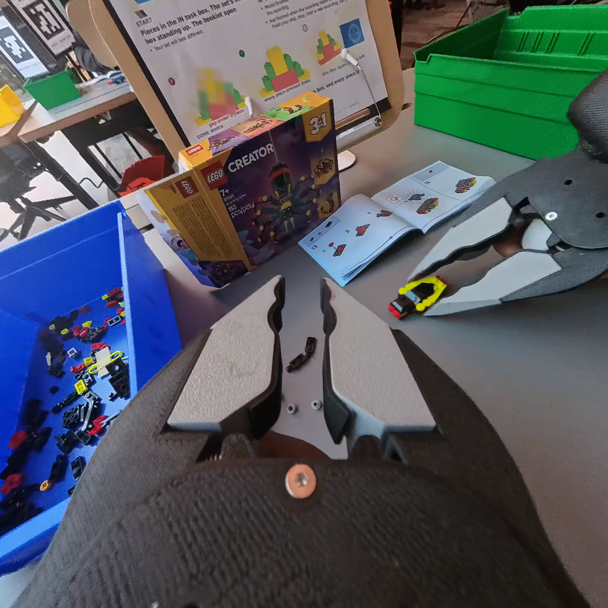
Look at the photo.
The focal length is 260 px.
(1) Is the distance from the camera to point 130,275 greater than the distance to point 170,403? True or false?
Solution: True
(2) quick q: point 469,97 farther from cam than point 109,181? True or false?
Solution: False
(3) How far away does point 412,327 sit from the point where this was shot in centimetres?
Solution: 25
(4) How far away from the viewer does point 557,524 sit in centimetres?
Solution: 16
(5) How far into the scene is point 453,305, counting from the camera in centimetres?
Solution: 23
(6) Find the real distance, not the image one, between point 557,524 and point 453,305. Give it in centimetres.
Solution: 15
